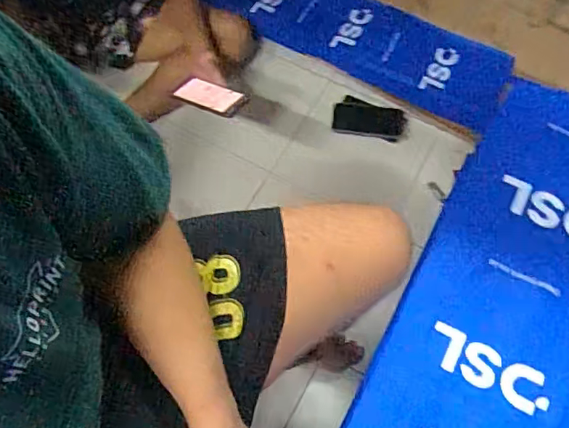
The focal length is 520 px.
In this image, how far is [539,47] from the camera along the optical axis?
148.3cm

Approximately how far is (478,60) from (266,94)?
0.51m

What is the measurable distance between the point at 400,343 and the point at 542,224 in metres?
0.25

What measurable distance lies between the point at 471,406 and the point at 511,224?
24.5 cm

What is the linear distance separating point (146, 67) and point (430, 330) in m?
0.94

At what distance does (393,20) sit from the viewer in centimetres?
123.9

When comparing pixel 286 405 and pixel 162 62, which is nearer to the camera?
pixel 286 405

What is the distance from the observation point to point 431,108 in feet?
3.98

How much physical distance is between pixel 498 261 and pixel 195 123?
2.663ft

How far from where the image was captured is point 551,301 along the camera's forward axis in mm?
659

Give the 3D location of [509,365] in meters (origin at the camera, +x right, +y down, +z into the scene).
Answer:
(0.271, 0.182, 0.629)

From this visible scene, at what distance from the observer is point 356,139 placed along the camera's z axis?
4.032ft

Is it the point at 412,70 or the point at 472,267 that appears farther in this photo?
the point at 412,70

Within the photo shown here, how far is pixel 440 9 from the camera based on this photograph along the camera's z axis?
148.4 cm

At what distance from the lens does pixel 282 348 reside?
533 mm

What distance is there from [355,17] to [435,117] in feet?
1.03

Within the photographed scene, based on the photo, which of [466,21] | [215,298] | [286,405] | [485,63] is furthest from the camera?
[466,21]

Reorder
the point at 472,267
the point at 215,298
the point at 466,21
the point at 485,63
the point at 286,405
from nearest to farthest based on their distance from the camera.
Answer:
the point at 215,298, the point at 472,267, the point at 286,405, the point at 485,63, the point at 466,21

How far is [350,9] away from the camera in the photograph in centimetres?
125.5

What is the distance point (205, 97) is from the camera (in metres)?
1.06

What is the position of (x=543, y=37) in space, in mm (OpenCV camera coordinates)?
(719, -490, 1450)

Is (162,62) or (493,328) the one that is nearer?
(493,328)

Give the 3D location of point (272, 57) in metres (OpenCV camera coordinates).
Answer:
(-0.029, -0.377, 1.256)
